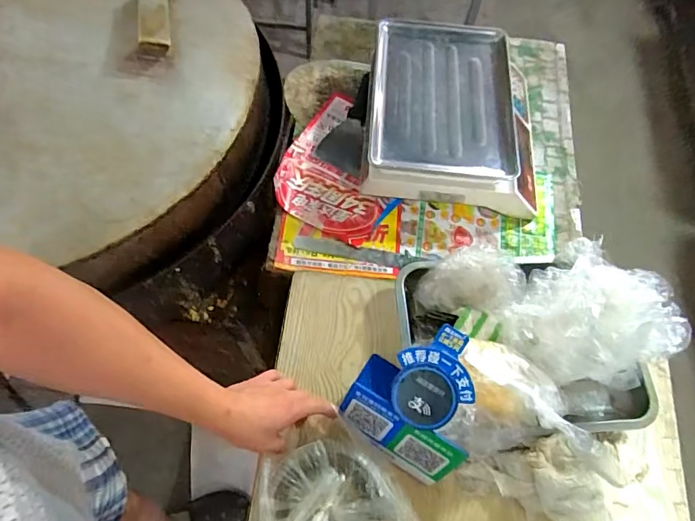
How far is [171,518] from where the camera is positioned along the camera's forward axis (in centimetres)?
118.4

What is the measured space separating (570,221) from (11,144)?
888 mm

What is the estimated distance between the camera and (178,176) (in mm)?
663

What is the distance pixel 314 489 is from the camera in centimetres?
53.9

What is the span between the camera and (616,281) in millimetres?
646

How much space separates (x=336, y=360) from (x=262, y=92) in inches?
17.97

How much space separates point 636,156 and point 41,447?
7.774 ft

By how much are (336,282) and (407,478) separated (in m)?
0.31

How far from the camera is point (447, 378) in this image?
1.741 ft

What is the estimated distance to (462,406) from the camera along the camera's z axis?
536mm

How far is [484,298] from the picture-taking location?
66.3cm

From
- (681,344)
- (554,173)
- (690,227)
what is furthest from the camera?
(690,227)

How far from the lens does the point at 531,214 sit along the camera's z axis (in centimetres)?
81.7

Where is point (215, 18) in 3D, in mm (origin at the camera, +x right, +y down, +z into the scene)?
(-221, -406, 779)

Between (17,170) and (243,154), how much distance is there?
308mm

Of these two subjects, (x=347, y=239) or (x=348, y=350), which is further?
(x=347, y=239)

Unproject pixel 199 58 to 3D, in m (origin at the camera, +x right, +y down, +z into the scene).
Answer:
(-0.236, -0.322, 0.738)

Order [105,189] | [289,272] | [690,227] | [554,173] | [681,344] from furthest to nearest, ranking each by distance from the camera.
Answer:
[690,227]
[554,173]
[289,272]
[105,189]
[681,344]

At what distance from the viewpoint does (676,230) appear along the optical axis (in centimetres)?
175.4

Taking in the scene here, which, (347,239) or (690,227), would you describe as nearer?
(347,239)

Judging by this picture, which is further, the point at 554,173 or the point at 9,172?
the point at 554,173

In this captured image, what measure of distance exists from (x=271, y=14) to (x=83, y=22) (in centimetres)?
186.6

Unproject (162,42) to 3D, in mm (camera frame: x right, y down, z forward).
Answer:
(-265, -311, 662)
